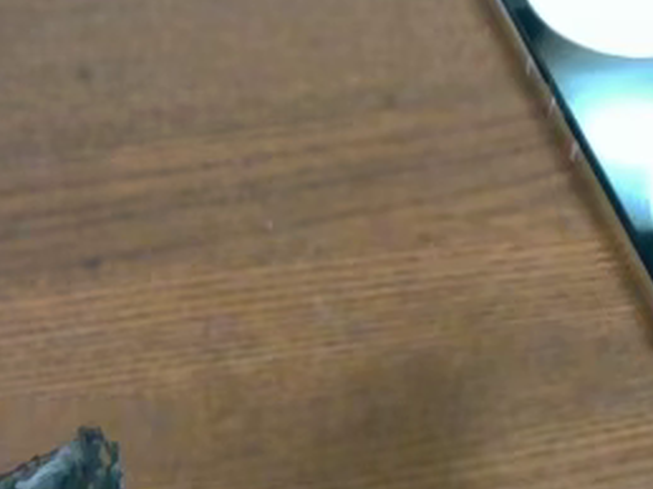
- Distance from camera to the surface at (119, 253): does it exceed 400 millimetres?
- no
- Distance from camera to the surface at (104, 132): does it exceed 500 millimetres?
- no
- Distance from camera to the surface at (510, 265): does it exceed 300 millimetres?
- no
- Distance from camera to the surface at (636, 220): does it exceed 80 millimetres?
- yes
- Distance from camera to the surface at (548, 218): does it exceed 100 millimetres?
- yes
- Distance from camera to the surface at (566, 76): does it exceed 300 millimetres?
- no
